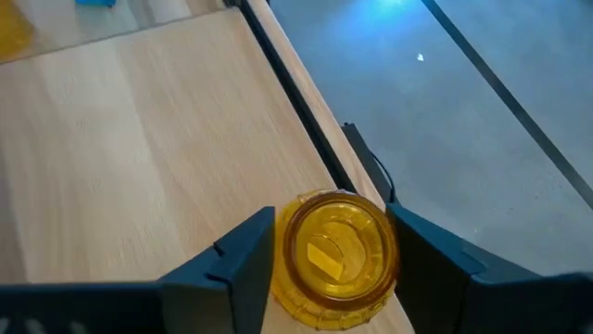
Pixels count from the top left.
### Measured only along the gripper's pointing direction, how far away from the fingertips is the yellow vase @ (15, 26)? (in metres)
Still 0.203 m.

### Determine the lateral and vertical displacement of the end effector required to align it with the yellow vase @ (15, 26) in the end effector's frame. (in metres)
Translate 0.273 m left and 0.080 m up.

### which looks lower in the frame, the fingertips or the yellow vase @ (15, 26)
In the frame, the fingertips appear lower than the yellow vase @ (15, 26).

